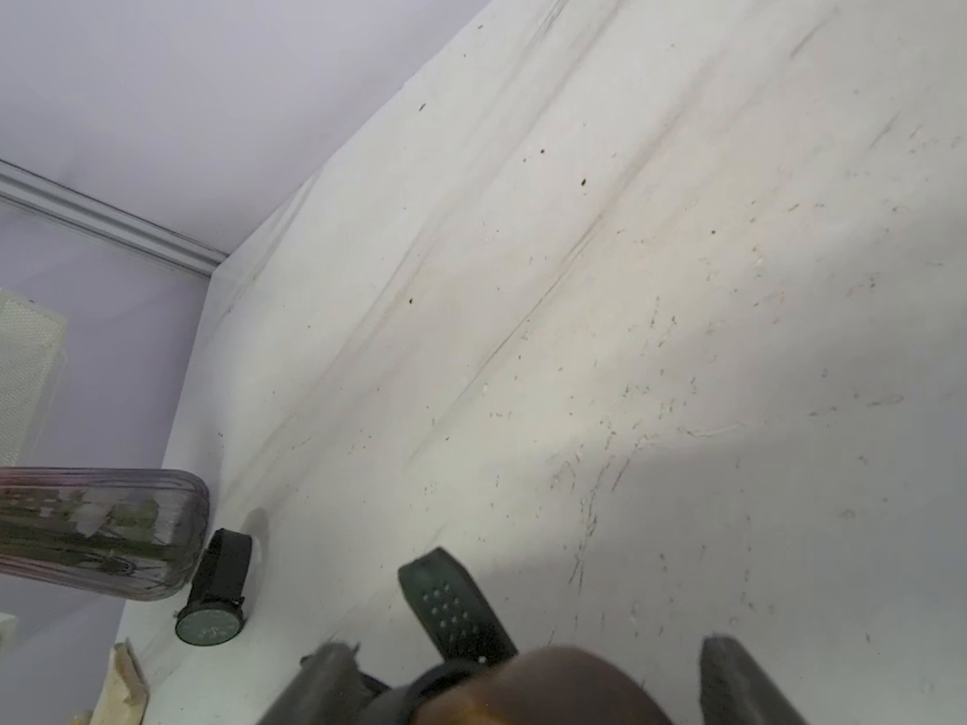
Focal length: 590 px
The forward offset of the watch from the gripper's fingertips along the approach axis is 20.7 centimetres.
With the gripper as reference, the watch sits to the left.
